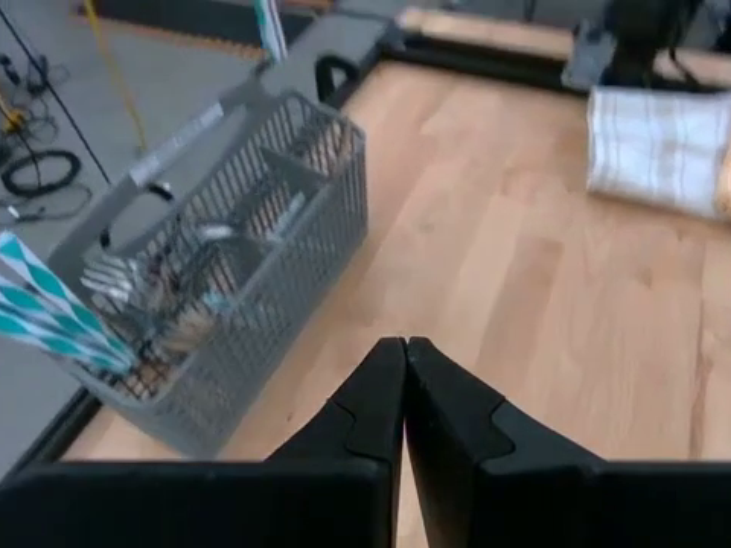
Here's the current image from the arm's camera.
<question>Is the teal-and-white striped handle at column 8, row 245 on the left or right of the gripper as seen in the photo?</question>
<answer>Left</answer>
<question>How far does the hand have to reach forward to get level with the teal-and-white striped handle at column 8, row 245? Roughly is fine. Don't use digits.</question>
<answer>One hundred sixty-four millimetres</answer>
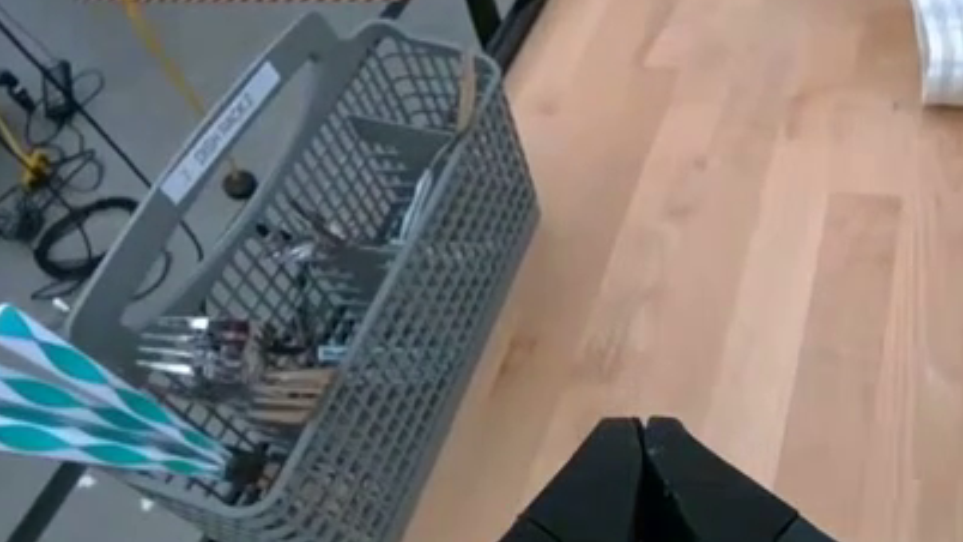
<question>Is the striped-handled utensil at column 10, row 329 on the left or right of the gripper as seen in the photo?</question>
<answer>Left</answer>
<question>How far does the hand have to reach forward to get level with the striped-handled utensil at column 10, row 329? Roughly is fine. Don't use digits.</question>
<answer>One hundred eighty-four millimetres</answer>
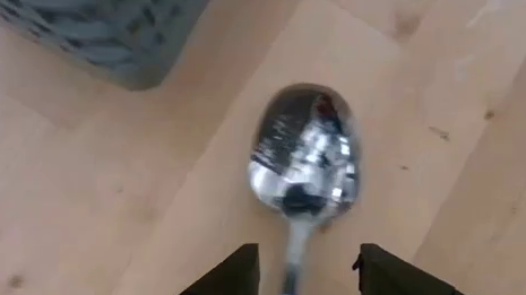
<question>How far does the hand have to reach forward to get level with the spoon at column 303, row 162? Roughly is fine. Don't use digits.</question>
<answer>Thirty millimetres</answer>
